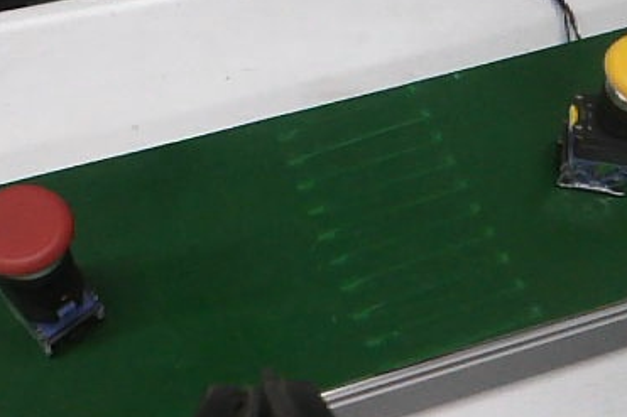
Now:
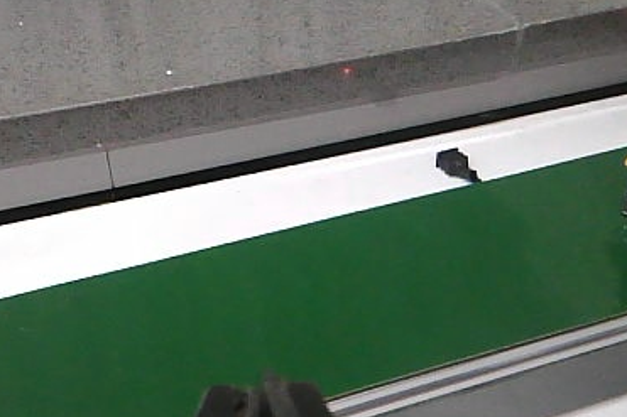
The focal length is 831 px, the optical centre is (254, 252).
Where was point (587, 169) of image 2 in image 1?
out of view
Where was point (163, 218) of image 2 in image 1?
[157, 25]
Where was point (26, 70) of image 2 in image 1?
out of view
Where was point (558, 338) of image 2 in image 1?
out of view
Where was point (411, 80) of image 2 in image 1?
out of view
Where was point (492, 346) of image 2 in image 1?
[570, 310]
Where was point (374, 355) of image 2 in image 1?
[425, 314]
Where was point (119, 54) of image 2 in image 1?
out of view
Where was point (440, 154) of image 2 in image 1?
out of view
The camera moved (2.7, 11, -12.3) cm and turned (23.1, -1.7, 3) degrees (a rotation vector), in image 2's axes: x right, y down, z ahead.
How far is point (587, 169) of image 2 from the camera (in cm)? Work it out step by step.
Same point in image 1: out of view, so can't triangulate
Depth by eye ≈ 59.6 cm
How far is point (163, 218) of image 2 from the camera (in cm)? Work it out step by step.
Same point in image 1: (157, 25)
Lens distortion: small
Without the rotation = (157, 25) rotated by (-23.1, 1.7, -3) degrees = (182, 371)
Disparity in y = 371 - 218 = 153 px
Pixels from centre = 371 - 252 = 119 px
Depth = (focal length * move down - pixels from centre * move ahead) / disparity = (831 * 11 - 119 * (-12.3)) / 153 = (9141 - (-1463.7)) / 153 = 10604.7 / 153 = 69.3 cm
